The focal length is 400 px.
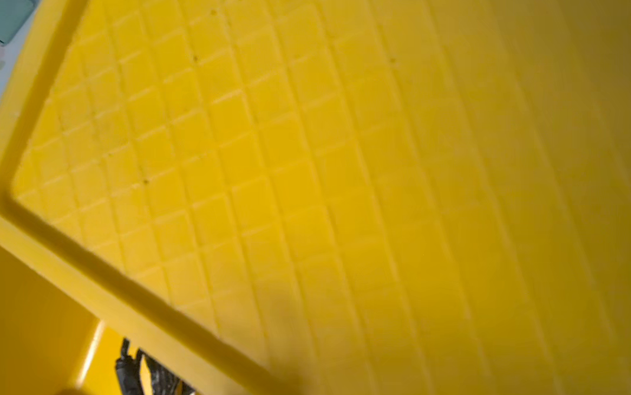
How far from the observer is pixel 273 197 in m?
0.086

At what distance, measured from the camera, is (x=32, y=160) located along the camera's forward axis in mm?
100

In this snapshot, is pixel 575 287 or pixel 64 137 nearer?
pixel 575 287

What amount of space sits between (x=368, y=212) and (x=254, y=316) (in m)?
0.031

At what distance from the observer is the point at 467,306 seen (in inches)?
2.90

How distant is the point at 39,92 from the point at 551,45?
0.114 metres

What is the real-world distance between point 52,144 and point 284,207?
65mm

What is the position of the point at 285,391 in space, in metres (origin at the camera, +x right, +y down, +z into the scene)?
(-0.006, 0.037, 0.076)

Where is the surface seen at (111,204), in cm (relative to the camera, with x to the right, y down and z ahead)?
(-5.0, 0.2, 9.3)

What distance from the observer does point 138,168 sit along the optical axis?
0.307 feet

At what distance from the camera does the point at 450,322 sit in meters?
0.074

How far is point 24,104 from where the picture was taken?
0.325ft

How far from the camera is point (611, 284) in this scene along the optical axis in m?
0.070

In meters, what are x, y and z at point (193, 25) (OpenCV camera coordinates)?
(-0.029, -0.036, 0.098)

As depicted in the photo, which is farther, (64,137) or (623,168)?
(64,137)

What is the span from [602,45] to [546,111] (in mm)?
13

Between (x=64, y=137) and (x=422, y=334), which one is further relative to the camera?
(x=64, y=137)

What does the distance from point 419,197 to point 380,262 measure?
0.044 feet

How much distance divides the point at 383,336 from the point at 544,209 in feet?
0.114

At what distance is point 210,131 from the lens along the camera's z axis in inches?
3.62

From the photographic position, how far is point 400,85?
0.085 metres
